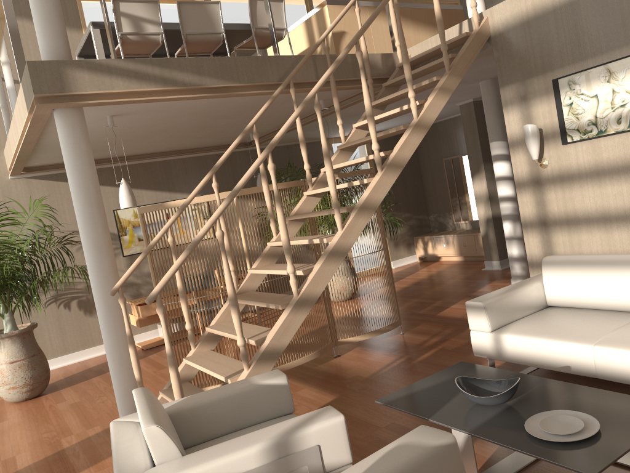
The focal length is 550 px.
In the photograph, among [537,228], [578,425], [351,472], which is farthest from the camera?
[537,228]

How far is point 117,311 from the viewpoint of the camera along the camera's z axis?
396 cm

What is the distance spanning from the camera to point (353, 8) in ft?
20.8

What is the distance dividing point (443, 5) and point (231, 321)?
5.27 m

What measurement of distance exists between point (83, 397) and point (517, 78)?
15.8 ft

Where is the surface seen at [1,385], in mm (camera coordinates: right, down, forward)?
(-3074, 1457, 5350)

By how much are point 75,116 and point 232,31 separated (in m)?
2.59

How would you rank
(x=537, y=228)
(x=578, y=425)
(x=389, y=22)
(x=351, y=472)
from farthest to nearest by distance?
1. (x=389, y=22)
2. (x=537, y=228)
3. (x=578, y=425)
4. (x=351, y=472)

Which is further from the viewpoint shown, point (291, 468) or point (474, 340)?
point (474, 340)

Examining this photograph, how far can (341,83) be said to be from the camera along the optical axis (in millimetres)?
5009

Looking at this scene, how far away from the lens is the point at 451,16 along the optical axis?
7.20 m

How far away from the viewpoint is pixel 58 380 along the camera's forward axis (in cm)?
607

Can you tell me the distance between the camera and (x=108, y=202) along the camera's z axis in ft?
23.5

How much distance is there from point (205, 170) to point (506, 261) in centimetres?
448

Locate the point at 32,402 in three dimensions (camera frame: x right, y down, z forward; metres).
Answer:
(-2.80, 1.64, 5.40)

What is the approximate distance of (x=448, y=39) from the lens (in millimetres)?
4814

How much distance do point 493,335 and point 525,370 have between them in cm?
48

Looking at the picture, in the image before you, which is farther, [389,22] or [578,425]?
[389,22]

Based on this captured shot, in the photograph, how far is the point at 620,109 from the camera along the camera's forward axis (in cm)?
369

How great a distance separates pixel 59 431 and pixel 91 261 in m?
1.55

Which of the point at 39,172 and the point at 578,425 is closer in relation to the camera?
the point at 578,425

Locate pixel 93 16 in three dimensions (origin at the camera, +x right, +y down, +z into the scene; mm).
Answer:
(-3031, -3006, 7476)

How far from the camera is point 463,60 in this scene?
4.26 metres
